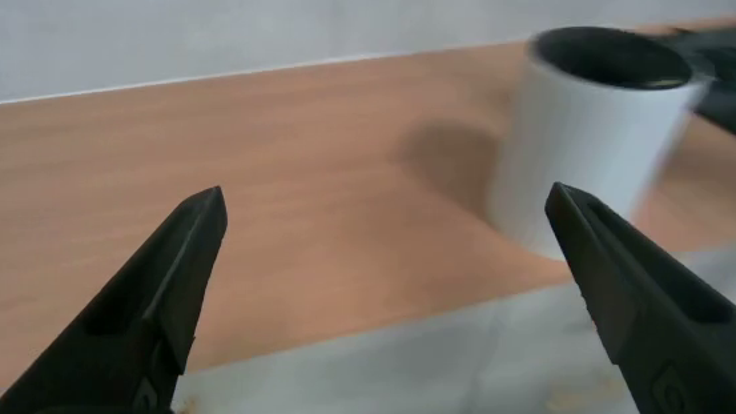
**Question:** The point at (x=423, y=245) is further than the holder @ (x=591, y=133) by how much?
**Answer:** Around 0.108m

**Question:** For this image, is the point at (x=116, y=159) less than 1m away from the camera? True or false?
**Answer:** True

**Question:** How far from the holder @ (x=591, y=133) is the point at (x=93, y=80)?
**Answer:** Around 0.785m

**Question:** What depth does the camera see the point at (x=454, y=348) at?
**Answer:** Around 0.482m

**Question:** Assess if the point at (x=93, y=80) is at a larger distance from the camera than the point at (x=668, y=11). True or false?
**Answer:** False

